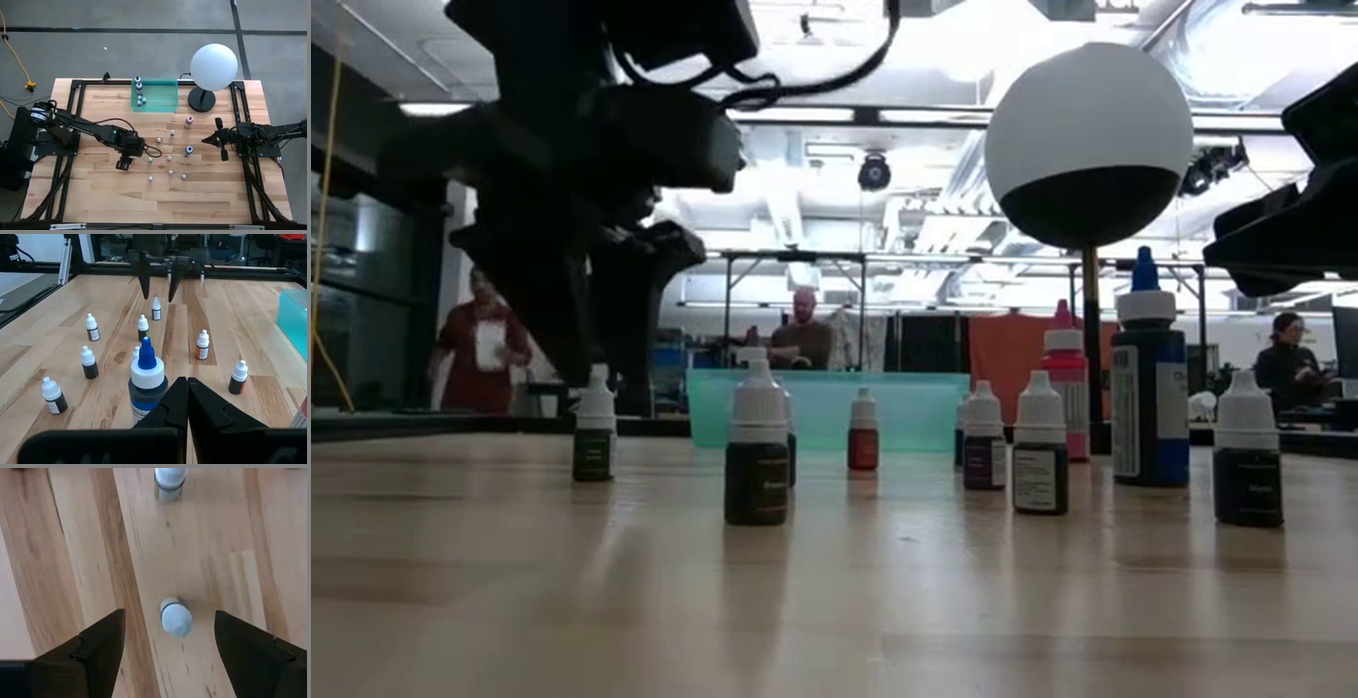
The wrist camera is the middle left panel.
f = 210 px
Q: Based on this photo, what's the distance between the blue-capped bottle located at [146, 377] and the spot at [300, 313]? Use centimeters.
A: Roughly 30.9 centimeters.
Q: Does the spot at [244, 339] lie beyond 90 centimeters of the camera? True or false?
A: false
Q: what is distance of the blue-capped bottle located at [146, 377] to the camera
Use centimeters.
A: The camera is 16.4 centimeters from the blue-capped bottle located at [146, 377].
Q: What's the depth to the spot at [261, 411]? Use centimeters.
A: About 24.3 centimeters from the camera.
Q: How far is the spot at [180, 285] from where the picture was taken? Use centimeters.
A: The depth is 62.7 centimeters.
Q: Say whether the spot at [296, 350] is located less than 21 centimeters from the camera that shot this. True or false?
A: false
